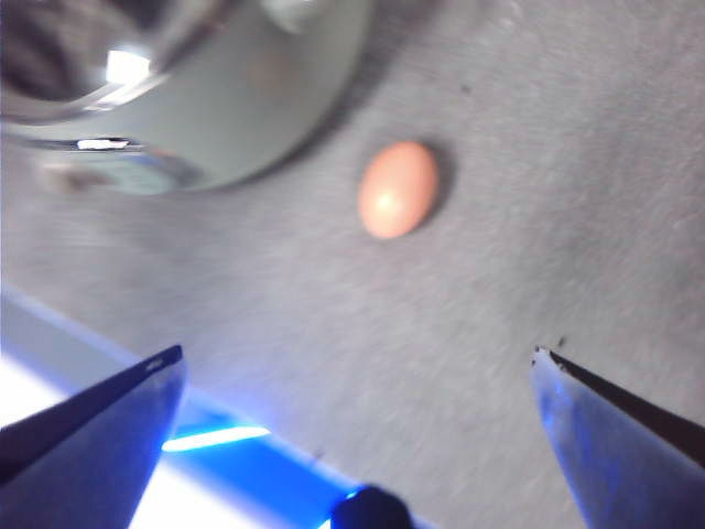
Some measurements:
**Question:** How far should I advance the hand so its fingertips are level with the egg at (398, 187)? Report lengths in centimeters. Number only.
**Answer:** 17.0

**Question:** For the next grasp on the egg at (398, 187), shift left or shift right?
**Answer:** right

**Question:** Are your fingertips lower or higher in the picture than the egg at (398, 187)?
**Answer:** lower

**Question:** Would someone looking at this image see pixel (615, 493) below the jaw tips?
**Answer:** yes

